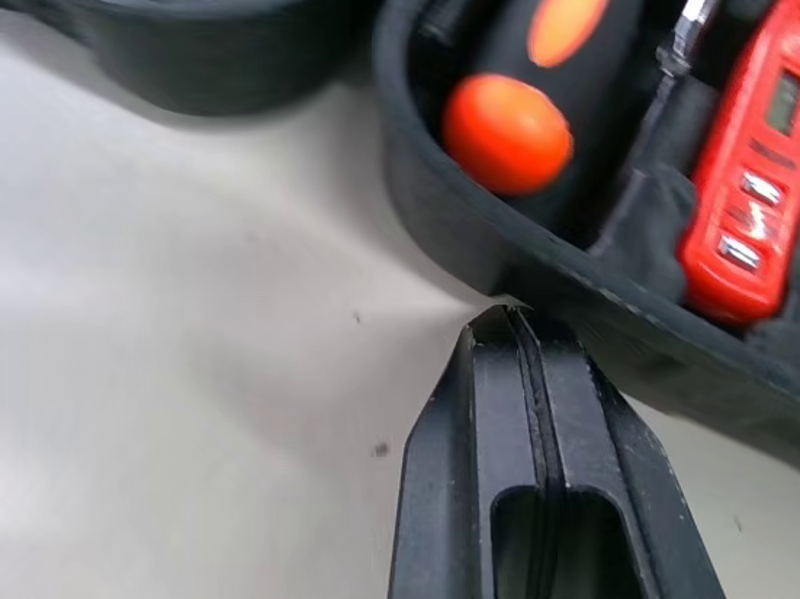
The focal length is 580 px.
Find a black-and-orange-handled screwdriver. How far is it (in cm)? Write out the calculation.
Position in the image: (553, 54)
Edges: (491, 23), (609, 89)
Size in pixels = √((609 - 491)² + (89 - 23)²) = 135 px
Physical size ≈ 2.3 cm
Depth = focal length · physical size / size in pixels = 580 · 2.3 / 135 = 9.9 cm
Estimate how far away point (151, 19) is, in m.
0.080
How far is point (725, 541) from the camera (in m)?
0.098
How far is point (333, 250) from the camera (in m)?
0.100
